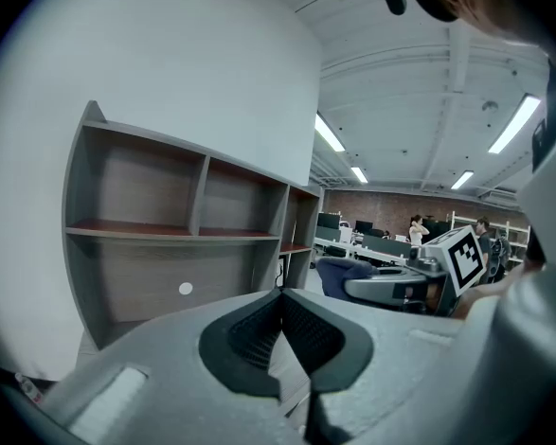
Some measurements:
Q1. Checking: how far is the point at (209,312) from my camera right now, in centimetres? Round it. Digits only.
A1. 7

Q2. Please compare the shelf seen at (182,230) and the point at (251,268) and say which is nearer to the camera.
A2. shelf seen at (182,230)

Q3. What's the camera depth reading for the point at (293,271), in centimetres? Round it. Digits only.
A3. 80

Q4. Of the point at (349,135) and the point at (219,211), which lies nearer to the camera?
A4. point at (219,211)

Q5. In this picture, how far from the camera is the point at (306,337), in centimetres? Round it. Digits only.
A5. 7

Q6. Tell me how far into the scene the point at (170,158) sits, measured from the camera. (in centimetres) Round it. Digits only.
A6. 36

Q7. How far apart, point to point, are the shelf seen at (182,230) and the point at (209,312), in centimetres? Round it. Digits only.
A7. 37

